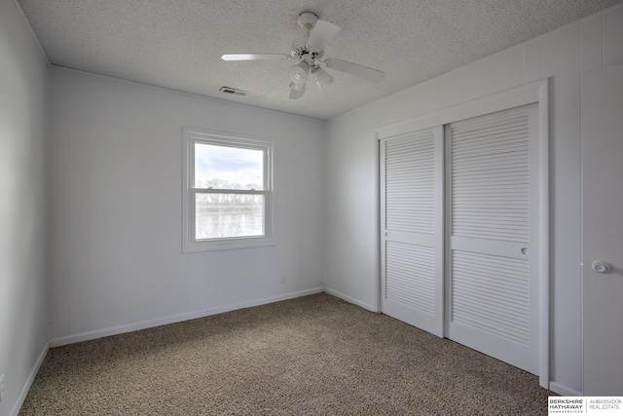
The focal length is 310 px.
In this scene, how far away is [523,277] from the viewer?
247cm

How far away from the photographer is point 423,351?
9.13 ft

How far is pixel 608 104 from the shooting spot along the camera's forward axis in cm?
189

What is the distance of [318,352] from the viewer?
2793 millimetres

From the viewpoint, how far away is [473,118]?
281cm

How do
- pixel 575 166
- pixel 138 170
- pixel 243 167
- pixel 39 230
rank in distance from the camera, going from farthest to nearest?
pixel 243 167 → pixel 138 170 → pixel 39 230 → pixel 575 166

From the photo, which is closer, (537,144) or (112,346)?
(537,144)

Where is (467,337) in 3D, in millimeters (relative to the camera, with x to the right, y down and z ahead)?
(1425, 1181, 2871)

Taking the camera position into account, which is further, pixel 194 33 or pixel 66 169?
pixel 66 169

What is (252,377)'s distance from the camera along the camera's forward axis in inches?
94.0

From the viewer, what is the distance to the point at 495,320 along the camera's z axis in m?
2.65

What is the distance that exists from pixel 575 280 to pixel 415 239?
140 centimetres

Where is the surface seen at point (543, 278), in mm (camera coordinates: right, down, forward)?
(1668, 504, 2262)

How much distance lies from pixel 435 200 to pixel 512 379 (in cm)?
158

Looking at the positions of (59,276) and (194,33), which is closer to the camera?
(194,33)

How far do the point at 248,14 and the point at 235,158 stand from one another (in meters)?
2.06

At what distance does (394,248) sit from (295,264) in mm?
1444

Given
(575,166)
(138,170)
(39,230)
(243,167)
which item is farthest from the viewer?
(243,167)

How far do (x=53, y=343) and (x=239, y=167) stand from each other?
2.51 meters

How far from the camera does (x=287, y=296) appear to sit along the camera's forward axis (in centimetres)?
428

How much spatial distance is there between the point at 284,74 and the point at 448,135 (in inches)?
66.1

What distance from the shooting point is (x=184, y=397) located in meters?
2.14

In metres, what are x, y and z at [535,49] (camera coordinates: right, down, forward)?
(1.66, -1.17, 2.33)
